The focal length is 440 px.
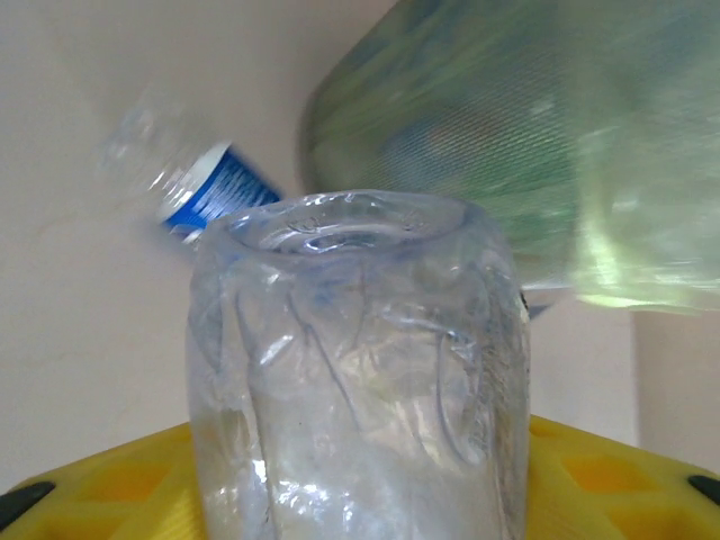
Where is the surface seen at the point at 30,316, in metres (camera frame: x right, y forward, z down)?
(-0.164, 0.218, 0.024)

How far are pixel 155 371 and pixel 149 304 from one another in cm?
3.9

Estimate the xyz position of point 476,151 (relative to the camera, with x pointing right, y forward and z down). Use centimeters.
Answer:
(5.6, 21.5, -5.7)

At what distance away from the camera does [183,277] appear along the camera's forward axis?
0.880ft

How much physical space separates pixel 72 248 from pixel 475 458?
0.242 meters

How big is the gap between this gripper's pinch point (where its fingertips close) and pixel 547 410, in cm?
46.7

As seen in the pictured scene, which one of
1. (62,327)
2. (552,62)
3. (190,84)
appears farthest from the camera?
(190,84)

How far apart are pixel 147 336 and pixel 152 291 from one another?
26 mm

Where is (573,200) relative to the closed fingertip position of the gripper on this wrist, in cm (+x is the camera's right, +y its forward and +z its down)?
(9.0, 9.7, -6.4)

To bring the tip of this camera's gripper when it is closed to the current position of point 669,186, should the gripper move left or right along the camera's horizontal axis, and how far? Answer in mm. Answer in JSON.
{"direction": "right", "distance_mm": 111}

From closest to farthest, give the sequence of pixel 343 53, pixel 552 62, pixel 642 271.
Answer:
pixel 552 62 < pixel 642 271 < pixel 343 53

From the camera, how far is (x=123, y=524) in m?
0.056

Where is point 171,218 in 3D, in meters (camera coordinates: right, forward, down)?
(-0.097, 0.226, -0.026)

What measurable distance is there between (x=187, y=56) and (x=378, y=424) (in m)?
0.306

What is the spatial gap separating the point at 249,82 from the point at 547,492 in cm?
32.7

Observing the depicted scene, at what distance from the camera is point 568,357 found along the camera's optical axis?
0.542 metres

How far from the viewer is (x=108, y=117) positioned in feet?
0.841

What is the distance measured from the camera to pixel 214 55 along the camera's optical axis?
30.7cm

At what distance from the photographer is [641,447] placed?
69.2cm

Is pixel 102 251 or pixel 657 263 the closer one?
pixel 657 263

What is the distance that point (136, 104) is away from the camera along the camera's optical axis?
26.8 cm

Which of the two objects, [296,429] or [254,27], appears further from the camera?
[254,27]

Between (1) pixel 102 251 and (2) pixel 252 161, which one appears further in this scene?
(2) pixel 252 161

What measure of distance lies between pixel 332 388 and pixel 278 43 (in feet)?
1.136

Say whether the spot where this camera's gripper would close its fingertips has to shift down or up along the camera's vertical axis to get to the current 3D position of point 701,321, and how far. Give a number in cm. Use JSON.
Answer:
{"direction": "down", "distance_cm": 4.7}

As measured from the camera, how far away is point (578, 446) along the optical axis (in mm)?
73

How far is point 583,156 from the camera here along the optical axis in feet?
0.576
